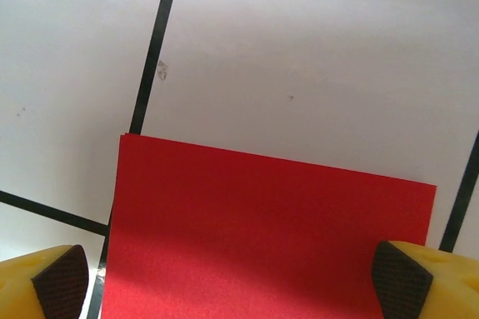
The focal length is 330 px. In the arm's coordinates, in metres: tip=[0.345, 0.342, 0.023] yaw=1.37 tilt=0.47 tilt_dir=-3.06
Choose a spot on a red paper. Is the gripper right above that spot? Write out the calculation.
Red paper: pixel (232, 243)
Spot straight below the gripper: (233, 247)
Gap right in the picture ~ 0.000 m
Gap up in the picture ~ 0.002 m
Picture right, in the arm's axes = (cos(yaw), sin(yaw)) = (cos(1.37), sin(1.37)) = (0.199, 0.980)
Picture up, in the arm's axes = (-sin(yaw), cos(yaw)) = (-0.980, 0.199)
Move = gap right * picture right + gap up * picture up = 0.000 * (0.199, 0.980) + 0.002 * (-0.980, 0.199) = (-0.002, 0.000) m
Goal = tip + move = (0.345, 0.342) + (-0.002, 0.000) = (0.343, 0.342) m
Length of the move = sqrt((-0.002)**2 + 0.000**2) = 0.002 m
Lined up (within 0.02 m)? 0.002 < 0.02, so yes
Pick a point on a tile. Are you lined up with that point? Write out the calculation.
Tile: pixel (304, 60)
Spot straight below the gripper: (233, 247)
Gap right in the picture ~ 0.022 m
Gap up in the picture ~ 0.058 m
Picture right, in the arm's axes = (cos(yaw), sin(yaw)) = (cos(1.37), sin(1.37)) = (0.199, 0.980)
Picture up, in the arm's axes = (-sin(yaw), cos(yaw)) = (-0.980, 0.199)
Move = gap right * picture right + gap up * picture up = 0.022 * (0.199, 0.980) + 0.058 * (-0.980, 0.199) = (-0.052, 0.033) m
Goal = tip + move = (0.345, 0.342) + (-0.052, 0.033) = (0.293, 0.375) m
Length of the move = sqrt((-0.052)**2 + 0.033**2) = 0.062 m
Lined up (within 0.02 m)? 0.062 >= 0.02, so no
